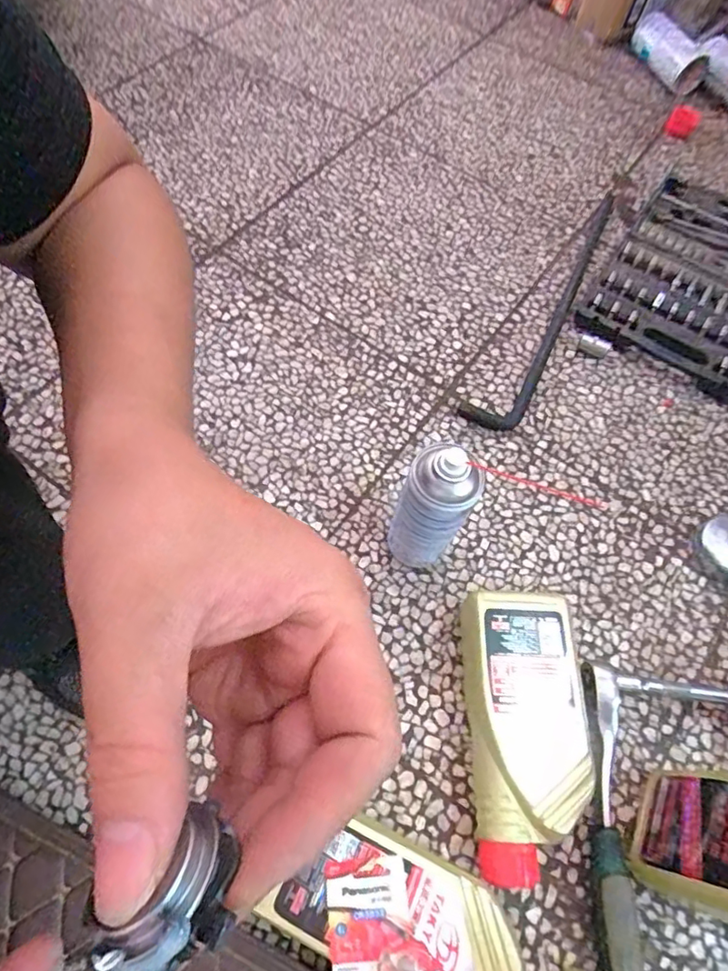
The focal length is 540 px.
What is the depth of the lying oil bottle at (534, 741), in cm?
50.0
